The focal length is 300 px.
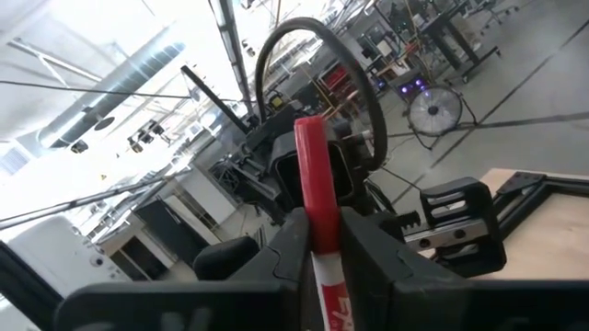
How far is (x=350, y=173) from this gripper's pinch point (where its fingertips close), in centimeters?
8.7

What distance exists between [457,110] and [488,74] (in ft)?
3.906

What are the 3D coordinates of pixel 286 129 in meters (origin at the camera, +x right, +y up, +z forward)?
(-0.008, 0.033, 0.256)

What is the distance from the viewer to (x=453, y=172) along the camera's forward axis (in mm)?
2546

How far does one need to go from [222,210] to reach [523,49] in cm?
456.1

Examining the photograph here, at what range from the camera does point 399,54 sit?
4209 mm

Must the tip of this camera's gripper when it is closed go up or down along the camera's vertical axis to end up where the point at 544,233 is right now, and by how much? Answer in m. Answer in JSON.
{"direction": "down", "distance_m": 0.085}

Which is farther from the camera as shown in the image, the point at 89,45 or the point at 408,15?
the point at 408,15

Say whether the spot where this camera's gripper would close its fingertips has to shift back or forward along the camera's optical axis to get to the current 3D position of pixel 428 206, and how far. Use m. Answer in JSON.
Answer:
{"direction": "forward", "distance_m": 0.071}

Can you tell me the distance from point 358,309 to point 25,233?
443.3 cm

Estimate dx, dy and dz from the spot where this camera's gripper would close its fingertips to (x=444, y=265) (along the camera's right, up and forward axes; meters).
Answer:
(0.081, -0.042, 0.074)

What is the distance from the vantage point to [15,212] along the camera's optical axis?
3121 millimetres

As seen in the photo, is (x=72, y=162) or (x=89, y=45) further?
(x=72, y=162)

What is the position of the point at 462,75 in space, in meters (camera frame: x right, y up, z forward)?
(2.325, 1.278, 4.145)

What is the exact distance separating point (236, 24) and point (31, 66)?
1.845m

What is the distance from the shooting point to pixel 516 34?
4220mm

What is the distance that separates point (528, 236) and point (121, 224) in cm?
464.7

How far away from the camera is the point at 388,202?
1367 mm

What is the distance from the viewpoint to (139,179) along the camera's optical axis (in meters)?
4.154

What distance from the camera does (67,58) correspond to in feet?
9.126

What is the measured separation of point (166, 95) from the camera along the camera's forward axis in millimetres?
3817

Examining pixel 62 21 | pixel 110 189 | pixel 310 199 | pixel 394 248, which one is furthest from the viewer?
pixel 110 189

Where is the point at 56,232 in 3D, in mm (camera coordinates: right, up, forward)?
(-2804, -760, 3471)

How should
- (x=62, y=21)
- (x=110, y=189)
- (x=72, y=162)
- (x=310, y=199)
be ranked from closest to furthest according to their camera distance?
1. (x=310, y=199)
2. (x=62, y=21)
3. (x=72, y=162)
4. (x=110, y=189)

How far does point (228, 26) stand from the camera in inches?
114.32

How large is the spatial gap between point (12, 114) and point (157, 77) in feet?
4.451

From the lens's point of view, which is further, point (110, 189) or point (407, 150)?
point (110, 189)
